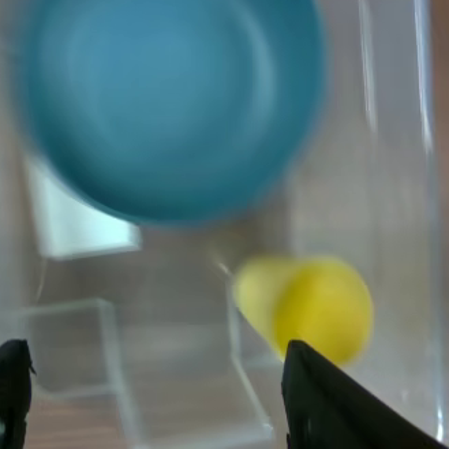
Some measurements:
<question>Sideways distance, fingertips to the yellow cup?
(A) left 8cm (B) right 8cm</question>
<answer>(B)</answer>
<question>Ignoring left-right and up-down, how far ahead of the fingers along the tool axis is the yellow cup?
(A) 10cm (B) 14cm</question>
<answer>(B)</answer>
